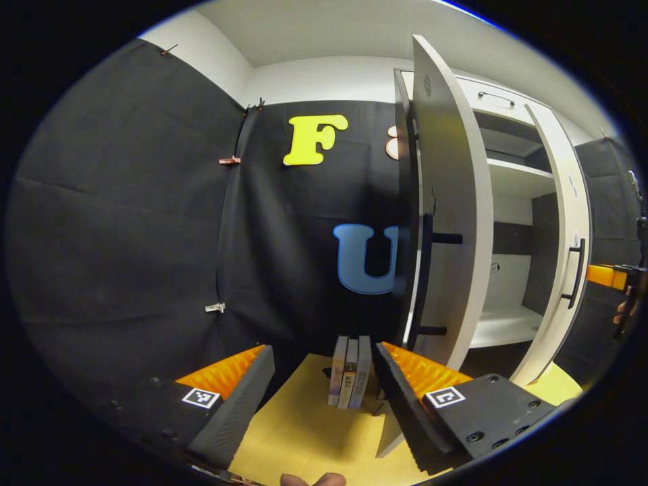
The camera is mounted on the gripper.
Looking at this photo, would you say the surface at (329,306) is nearer to the camera than the surface at (357,355)?
(a) No
(b) Yes
(a)
From this vantage point, how far off is the surface at (246,187)?
(a) 318.3 cm
(b) 172.4 cm
(c) 93.3 cm
(c)
is the surface at (303,179) behind the surface at (337,365) depth-wise
(a) No
(b) Yes
(b)
In terms of depth, which comes first from the camera: the surface at (162,173) or the surface at (198,322)?
(a) the surface at (162,173)
(b) the surface at (198,322)
(a)
Now find how far the surface at (329,306) is from the surface at (246,187).
(a) 32.8 cm
(b) 73.0 cm
(c) 109.0 cm
(d) 48.9 cm
(b)
